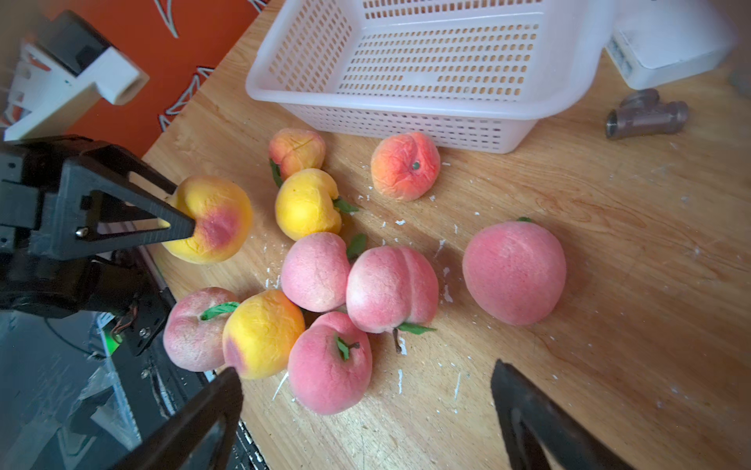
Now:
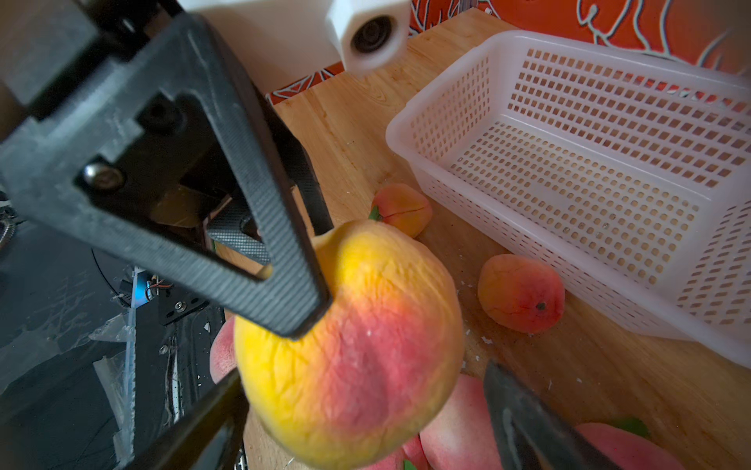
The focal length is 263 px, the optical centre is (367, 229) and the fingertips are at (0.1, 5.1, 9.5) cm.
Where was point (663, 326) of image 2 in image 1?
[520, 125]
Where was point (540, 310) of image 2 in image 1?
[416, 170]
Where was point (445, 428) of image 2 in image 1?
[353, 290]
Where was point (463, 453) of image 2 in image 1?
[367, 301]
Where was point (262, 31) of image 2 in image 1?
out of view
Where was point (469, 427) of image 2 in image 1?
[367, 280]
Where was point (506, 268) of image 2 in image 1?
[379, 150]
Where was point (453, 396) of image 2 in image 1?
[355, 266]
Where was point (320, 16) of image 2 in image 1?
out of view
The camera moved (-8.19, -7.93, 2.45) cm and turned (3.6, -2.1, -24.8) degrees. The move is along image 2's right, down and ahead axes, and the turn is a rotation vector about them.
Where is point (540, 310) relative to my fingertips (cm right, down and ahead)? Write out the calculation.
Same point in image 1: (416, 170)
Lens distortion: small
Without the rotation = (416, 170) rotated by (-3.6, 2.1, 24.8) degrees = (442, 214)
Shift in x = 442 - 540 = -98 px
Pixels from centre = 442 - 367 = 75 px
Depth = (focal length × move right - pixels from centre × move ahead) / shift = (263 × (-8.19) - 75 × 2.45) / (-98) = (-2153.97 - 183.75) / (-98) = -2337.72 / (-98) = 23.9 cm
Right of the camera ≈ 15.8 cm
Down from the camera ≈ 6.9 cm
From the fingertips = (right, down, depth) - fingertips = (15.8, 6.9, 23.9) - (0.1, 5.1, 9.5) = (15.7, 1.8, 14.4) cm
Is that point where the fingertips would close? no
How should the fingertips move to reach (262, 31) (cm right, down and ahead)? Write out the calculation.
Same point in image 1: out of view, so can't triangulate
Depth ≈ 8.1 cm
Right of the camera ≈ -3.2 cm
Down from the camera ≈ -5.7 cm
From the fingertips = (right, down, depth) - fingertips = (-3.2, -5.7, 8.1) - (0.1, 5.1, 9.5) = (-3.3, -10.8, -1.4) cm
Is that point where the fingertips would close? no
